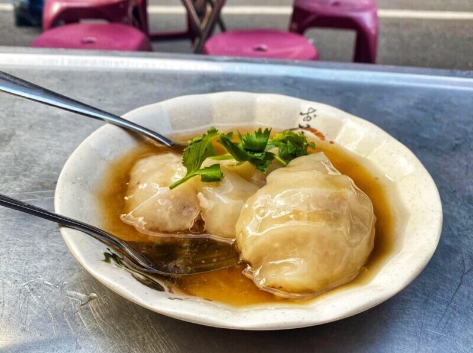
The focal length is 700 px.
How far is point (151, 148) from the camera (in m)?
0.38
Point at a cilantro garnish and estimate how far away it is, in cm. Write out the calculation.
Pixel: (241, 151)
Opposite edges: (182, 161), (312, 142)
Size in pixels = √((312 − 182)² + (161 − 142)²) = 131 px
True size ≈ 6.3 cm
Distance = focal length × true size / size in pixels = 700 × 6.3 / 131 = 33.7 cm
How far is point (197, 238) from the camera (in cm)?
32.8
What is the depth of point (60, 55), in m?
0.48
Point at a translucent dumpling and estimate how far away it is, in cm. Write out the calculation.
Pixel: (305, 229)
Opposite edges: (257, 284), (350, 179)
Size in pixels = √((350 − 257)² + (284 − 179)²) = 140 px
True size ≈ 6.1 cm
Distance = focal length × true size / size in pixels = 700 × 6.1 / 140 = 30.5 cm
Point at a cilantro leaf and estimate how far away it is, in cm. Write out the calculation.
Pixel: (198, 157)
Opposite edges: (171, 189), (212, 126)
Size in pixels = √((212 − 171)² + (189 − 126)²) = 75 px
True size ≈ 3.6 cm
Distance = focal length × true size / size in pixels = 700 × 3.6 / 75 = 33.6 cm
